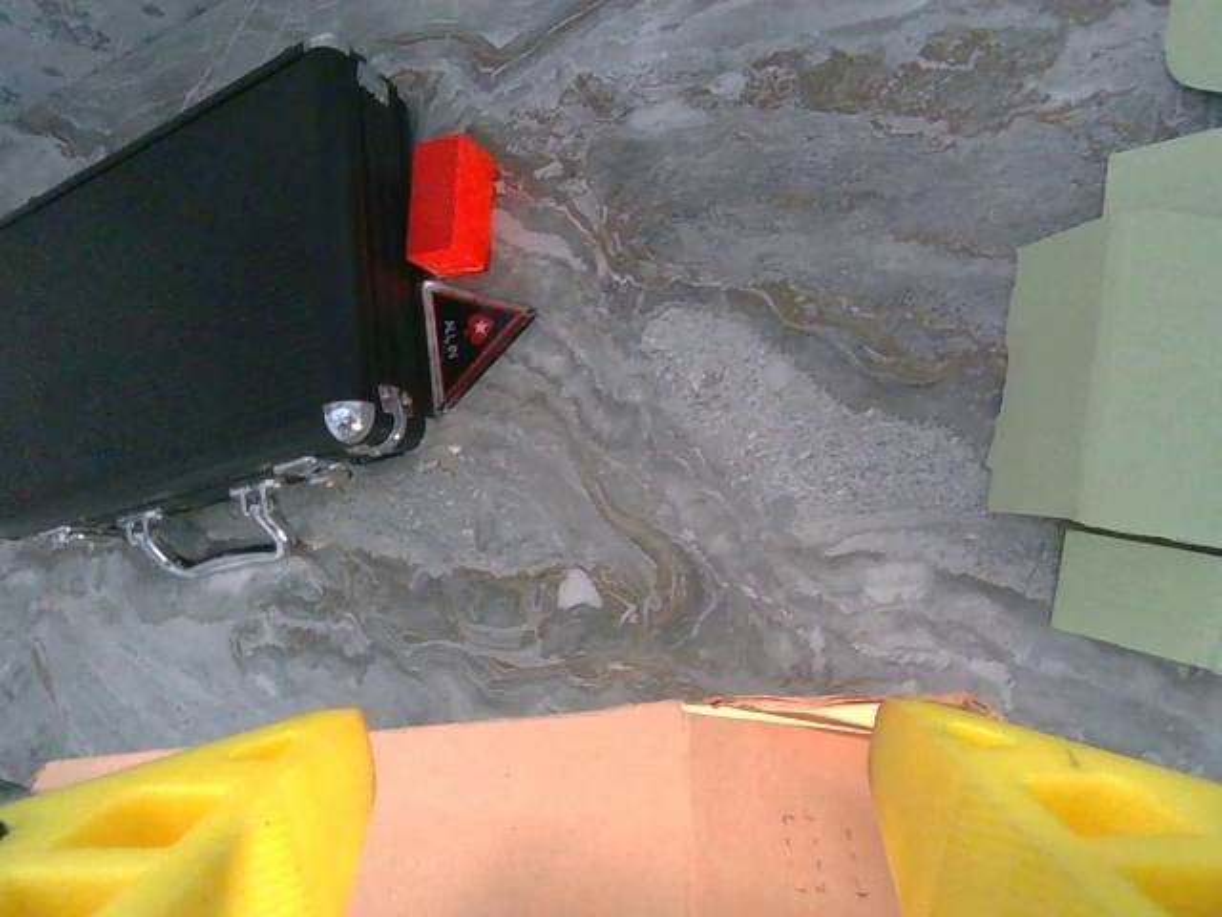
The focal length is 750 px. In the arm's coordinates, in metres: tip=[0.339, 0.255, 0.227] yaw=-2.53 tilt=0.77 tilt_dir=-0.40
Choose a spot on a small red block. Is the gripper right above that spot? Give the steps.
Small red block: at (451, 170)
Where the gripper would land: (876, 644)
Error right in the picture ≈ -0.170 m
Error up in the picture ≈ 0.221 m
Picture right, in the arm's axes = (cos(yaw), sin(yaw)) = (cos(-2.53), sin(-2.53)) = (-0.819, -0.574)
Picture up, in the arm's axes = (-sin(yaw), cos(yaw)) = (0.574, -0.819)
Move = error right × picture right + error up × picture up = -0.170 × (-0.819, -0.574) + 0.221 × (0.574, -0.819) = (0.266, -0.083) m
Goal = tip + move = (0.339, 0.255) + (0.266, -0.083) = (0.605, 0.172) m
Length of the move = √(0.266² + (-0.083)²) = 0.279 m
Lined up (within 0.02 m)? 0.279 ≥ 0.02, so no
